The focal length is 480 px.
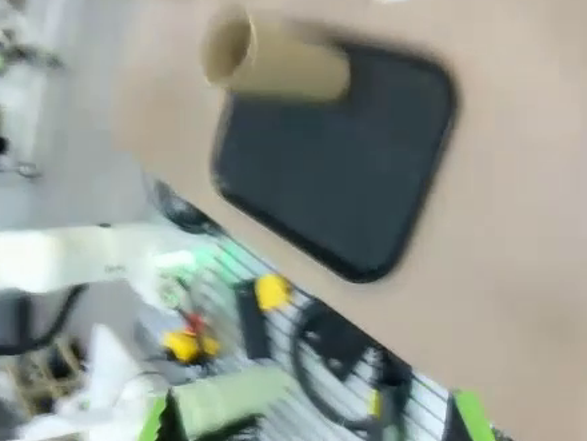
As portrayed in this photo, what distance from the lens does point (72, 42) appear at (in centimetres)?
337.1

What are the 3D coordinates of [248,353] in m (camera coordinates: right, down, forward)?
(-0.084, 0.243, 0.865)

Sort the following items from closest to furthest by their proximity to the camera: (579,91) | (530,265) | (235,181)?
(579,91), (530,265), (235,181)

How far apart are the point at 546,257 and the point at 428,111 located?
0.612ft

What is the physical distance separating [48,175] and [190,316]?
330.2 centimetres

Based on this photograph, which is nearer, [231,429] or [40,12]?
[231,429]

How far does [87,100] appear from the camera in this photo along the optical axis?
3081 mm

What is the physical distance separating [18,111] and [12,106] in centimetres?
6.9

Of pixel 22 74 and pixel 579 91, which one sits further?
pixel 22 74

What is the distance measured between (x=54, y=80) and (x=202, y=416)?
378.0cm

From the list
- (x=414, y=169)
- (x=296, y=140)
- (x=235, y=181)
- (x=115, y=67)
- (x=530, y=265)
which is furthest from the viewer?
(x=115, y=67)

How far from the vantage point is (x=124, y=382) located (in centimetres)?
112.7

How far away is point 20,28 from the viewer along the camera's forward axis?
3.224 m

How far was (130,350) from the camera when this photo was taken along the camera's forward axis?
114.9 cm

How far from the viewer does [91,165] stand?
2998mm

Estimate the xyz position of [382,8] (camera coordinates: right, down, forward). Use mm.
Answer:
(99, -245, 516)

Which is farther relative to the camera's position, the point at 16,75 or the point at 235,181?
the point at 16,75

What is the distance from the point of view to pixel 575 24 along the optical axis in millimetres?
368

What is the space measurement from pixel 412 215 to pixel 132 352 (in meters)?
0.911

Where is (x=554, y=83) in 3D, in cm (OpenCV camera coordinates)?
(23.5, -13.0, 38.7)

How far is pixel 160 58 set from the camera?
0.848 meters

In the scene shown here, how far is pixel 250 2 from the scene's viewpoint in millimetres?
672
